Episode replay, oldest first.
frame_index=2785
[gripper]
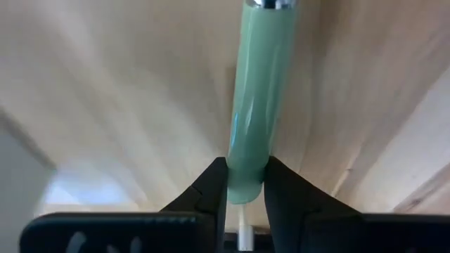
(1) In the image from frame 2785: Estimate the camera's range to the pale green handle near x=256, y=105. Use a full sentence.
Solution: In camera coordinates, the pale green handle near x=256, y=105 has a depth of 0.075 m.
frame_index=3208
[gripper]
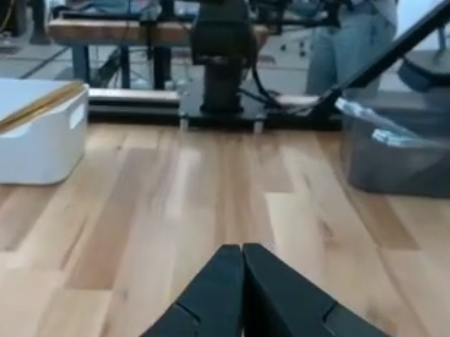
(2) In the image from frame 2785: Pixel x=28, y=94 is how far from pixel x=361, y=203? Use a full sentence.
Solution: The real-world distance between pixel x=361, y=203 and pixel x=28, y=94 is approximately 0.184 m.
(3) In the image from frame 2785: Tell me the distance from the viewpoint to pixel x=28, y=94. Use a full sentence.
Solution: Pixel x=28, y=94 appears at a camera distance of 0.090 m.
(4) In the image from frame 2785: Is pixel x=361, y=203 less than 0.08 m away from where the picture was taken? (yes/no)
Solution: No.
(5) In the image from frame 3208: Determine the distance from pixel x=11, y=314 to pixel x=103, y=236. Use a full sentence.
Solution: The distance separating pixel x=11, y=314 and pixel x=103, y=236 is roughly 0.115 m.
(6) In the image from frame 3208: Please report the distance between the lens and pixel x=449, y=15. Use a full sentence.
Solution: In camera coordinates, pixel x=449, y=15 has a depth of 0.647 m.
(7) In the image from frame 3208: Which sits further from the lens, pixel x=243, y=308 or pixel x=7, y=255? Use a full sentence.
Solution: Checking pixel x=7, y=255 against pixel x=243, y=308, the farther from the camera turns out to be pixel x=7, y=255.
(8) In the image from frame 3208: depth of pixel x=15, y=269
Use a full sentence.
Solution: Seen from the camera, pixel x=15, y=269 lies at a depth of 0.367 m.
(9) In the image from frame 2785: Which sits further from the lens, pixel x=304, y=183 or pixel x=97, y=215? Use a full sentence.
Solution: Between pixel x=97, y=215 and pixel x=304, y=183, the more distant from the lens is pixel x=304, y=183.
